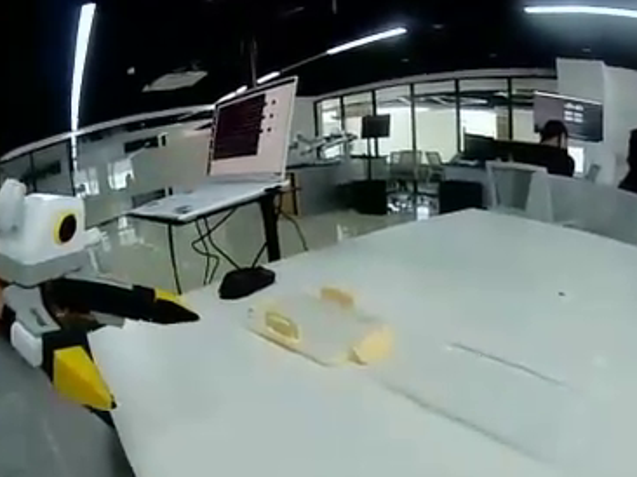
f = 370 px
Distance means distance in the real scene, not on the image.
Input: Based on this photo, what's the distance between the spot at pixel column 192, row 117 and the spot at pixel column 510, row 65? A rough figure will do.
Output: 4.6 meters.
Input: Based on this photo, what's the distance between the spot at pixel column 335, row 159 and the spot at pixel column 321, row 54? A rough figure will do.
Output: 1.6 meters.
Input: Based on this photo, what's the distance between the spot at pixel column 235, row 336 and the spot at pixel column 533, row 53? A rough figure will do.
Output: 5.2 meters.
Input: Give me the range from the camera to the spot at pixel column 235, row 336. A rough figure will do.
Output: 0.4 meters.
